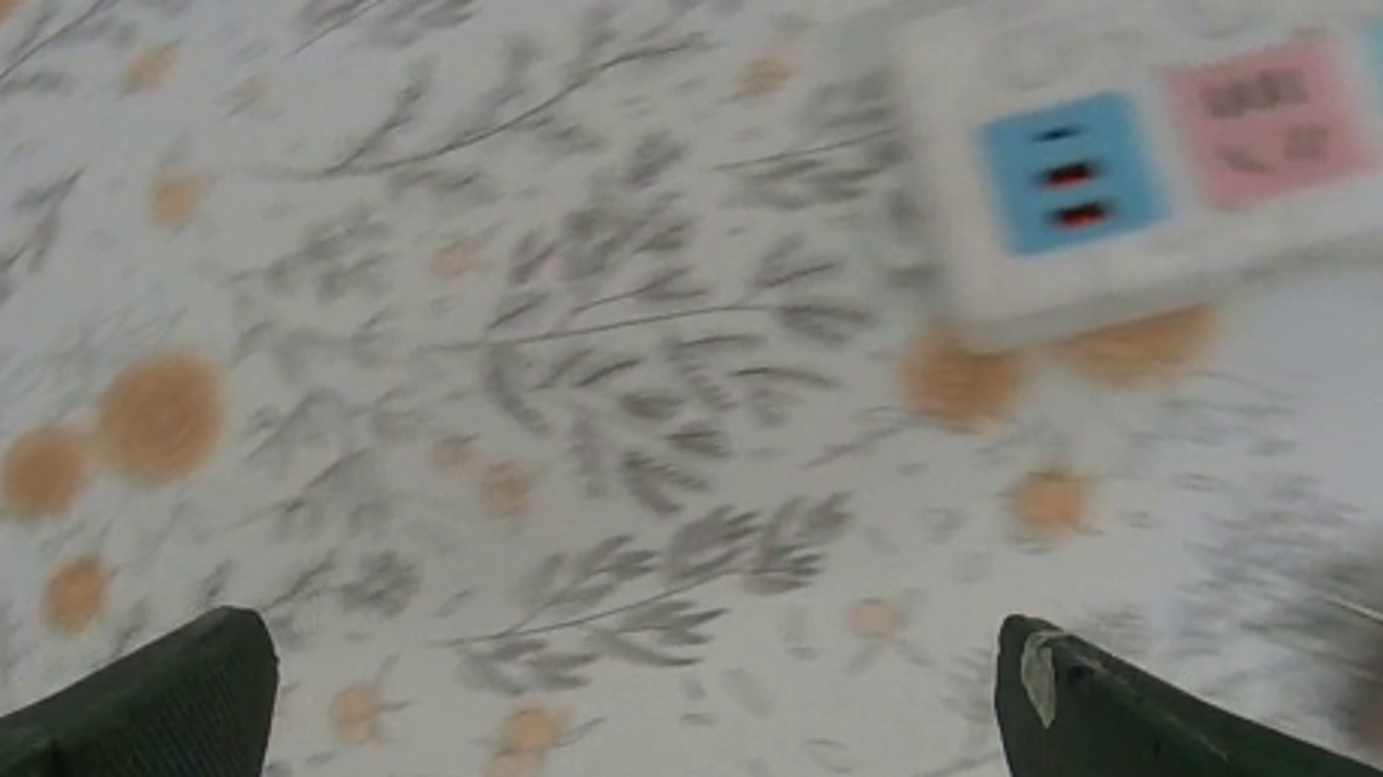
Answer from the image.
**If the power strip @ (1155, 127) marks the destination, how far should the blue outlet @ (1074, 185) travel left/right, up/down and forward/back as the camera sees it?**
right: 0.018 m / up: 0.012 m / back: 0.002 m

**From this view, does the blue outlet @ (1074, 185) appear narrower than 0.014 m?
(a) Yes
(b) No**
b

